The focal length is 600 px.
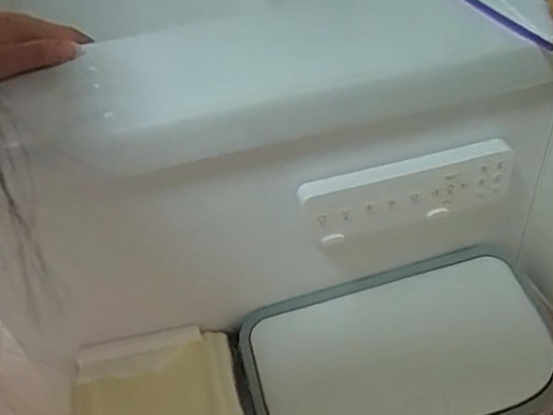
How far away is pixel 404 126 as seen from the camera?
0.442 meters

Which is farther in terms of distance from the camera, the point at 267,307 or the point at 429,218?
the point at 267,307

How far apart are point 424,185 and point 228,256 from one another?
16.9 cm

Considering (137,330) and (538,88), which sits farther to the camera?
(137,330)

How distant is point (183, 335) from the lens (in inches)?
21.16

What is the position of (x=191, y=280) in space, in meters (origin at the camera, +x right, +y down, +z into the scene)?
(-0.072, 0.062, 0.510)

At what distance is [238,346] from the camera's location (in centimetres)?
53.7

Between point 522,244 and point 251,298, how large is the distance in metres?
0.250

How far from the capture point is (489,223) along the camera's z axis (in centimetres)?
51.7

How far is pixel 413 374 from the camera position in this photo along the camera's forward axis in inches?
19.61

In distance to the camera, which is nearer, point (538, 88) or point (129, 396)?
point (538, 88)

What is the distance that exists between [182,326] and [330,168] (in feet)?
0.674

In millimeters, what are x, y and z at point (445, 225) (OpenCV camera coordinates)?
(143, 15, 502)

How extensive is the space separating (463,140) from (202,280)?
0.243 meters

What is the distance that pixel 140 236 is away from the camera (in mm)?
473

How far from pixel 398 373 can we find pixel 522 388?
98mm

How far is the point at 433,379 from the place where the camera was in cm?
49.0

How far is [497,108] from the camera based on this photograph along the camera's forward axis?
0.451 m

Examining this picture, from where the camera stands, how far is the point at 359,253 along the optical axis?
1.668 feet

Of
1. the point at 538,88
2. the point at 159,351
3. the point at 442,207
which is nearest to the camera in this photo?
the point at 538,88

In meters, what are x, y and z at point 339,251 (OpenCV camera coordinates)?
(0.053, 0.037, 0.499)

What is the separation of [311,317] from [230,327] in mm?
74

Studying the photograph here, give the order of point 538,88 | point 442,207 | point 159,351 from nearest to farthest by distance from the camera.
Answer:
1. point 538,88
2. point 442,207
3. point 159,351
